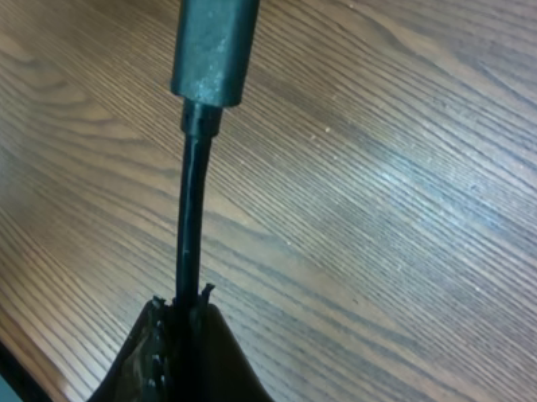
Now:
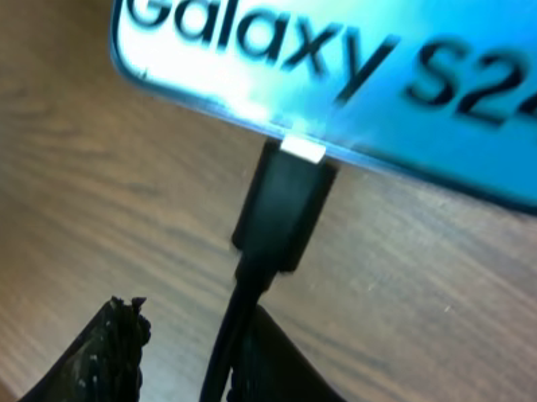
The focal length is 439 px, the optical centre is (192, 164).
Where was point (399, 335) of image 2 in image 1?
[429, 314]
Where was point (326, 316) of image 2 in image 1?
[356, 295]
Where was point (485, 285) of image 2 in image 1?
[517, 266]
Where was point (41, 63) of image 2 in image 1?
[80, 56]
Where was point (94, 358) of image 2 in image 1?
on the gripper
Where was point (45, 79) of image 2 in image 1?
[84, 71]
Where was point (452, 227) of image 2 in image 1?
[484, 208]
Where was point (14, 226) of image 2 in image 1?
[56, 210]
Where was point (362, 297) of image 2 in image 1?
[392, 277]
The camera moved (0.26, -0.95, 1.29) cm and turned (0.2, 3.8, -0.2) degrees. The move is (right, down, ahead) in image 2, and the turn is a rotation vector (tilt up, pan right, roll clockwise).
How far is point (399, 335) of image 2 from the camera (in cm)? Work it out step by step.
Same point in image 1: (429, 314)
Lens distortion: small
Corrected for the turn = (429, 314) rotated by (-0.2, -3.8, 0.2) degrees = (392, 312)
Disparity in y = 312 - 335 = -23 px
Pixels from centre = 312 - 164 = 148 px
Depth = (focal length * move down - pixels from centre * move ahead) / disparity = (439 * (-0.95) - 148 * 1.29) / (-23) = (-417.05 - 190.92) / (-23) = -607.97 / (-23) = 26.4 cm
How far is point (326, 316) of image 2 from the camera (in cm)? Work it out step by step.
Same point in image 1: (356, 295)
Lens distortion: small
Corrected for the turn = (356, 295) rotated by (-0.2, -3.8, 0.2) degrees = (323, 294)
Disparity in y = 294 - 316 = -22 px
Pixels from centre = 294 - 164 = 130 px
Depth = (focal length * move down - pixels from centre * move ahead) / disparity = (439 * (-0.95) - 130 * 1.29) / (-22) = (-417.05 - 167.7) / (-22) = -584.75 / (-22) = 26.6 cm
